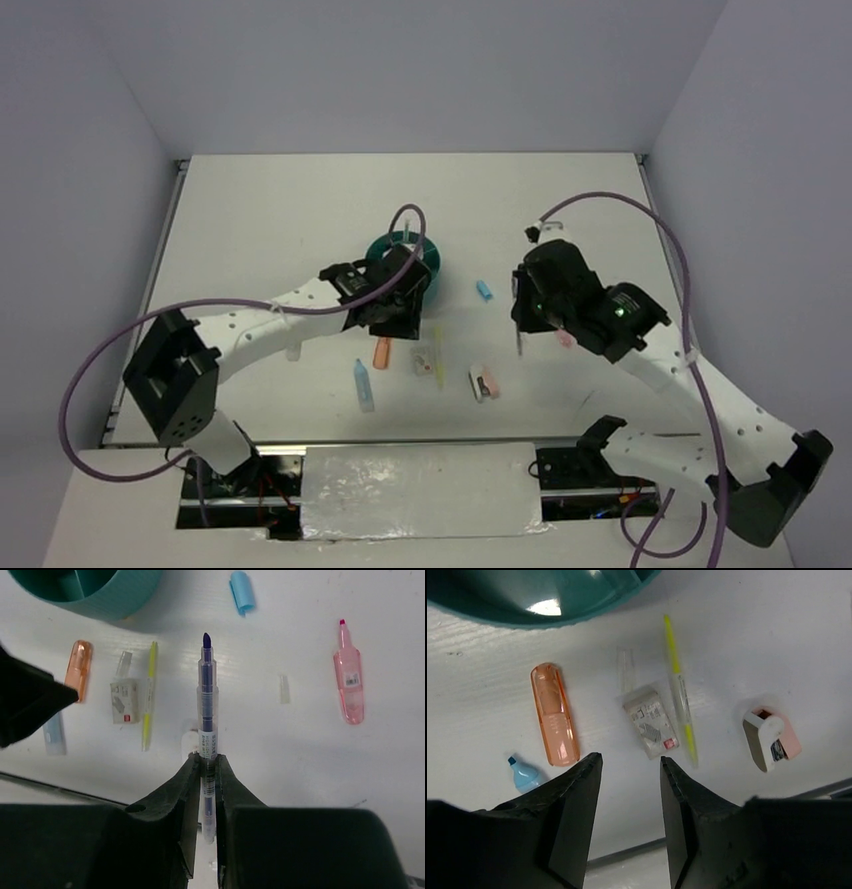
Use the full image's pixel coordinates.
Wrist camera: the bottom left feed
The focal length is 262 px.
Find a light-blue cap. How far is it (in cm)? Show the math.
Position in the image: (242, 590)
Edge pixels: (232, 595), (252, 590)
Apparent size = √((252 − 232)² + (595 − 590)²) = 21 px
Physical size ≈ 2.3 cm
Distance from the camera = focal length × physical size ÷ apparent size = 262 × 2.3 ÷ 21 = 28.7 cm
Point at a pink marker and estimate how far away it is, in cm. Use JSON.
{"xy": [349, 683], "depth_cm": 29.0}
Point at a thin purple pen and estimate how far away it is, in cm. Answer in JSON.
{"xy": [207, 683], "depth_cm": 11.6}
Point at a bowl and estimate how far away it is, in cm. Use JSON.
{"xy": [99, 593], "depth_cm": 24.7}
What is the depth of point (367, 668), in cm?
29.6
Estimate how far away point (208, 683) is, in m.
0.12
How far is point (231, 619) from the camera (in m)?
0.31
